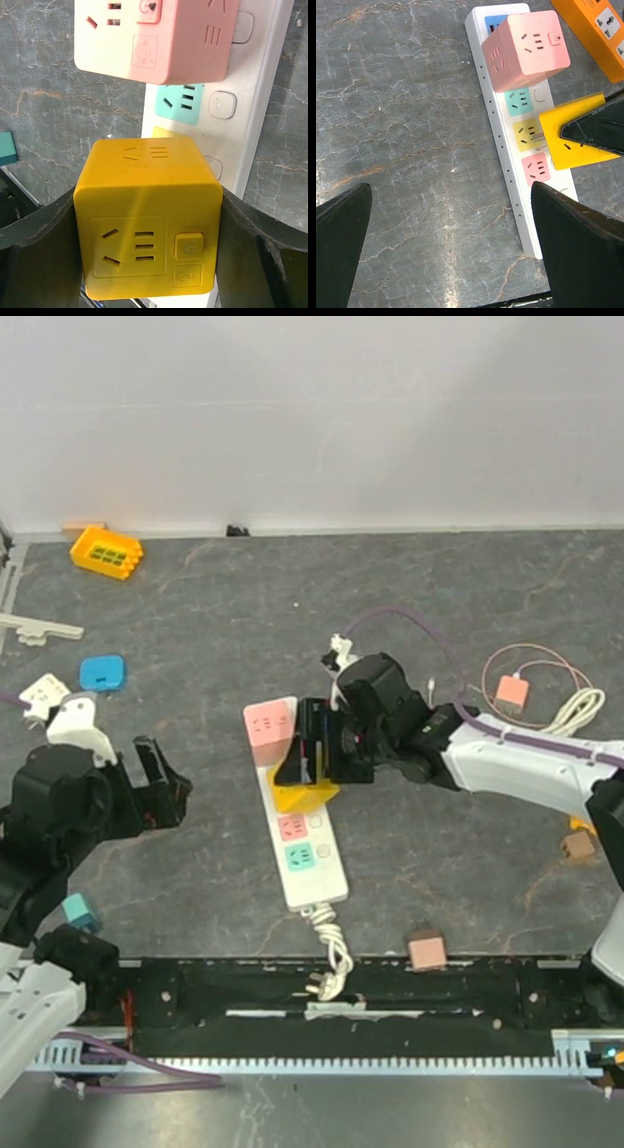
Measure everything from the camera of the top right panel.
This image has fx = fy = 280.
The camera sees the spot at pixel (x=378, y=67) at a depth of 12 inches.
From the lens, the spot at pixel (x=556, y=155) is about 11 inches away.
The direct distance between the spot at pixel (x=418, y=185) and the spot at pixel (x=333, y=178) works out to 3 inches.
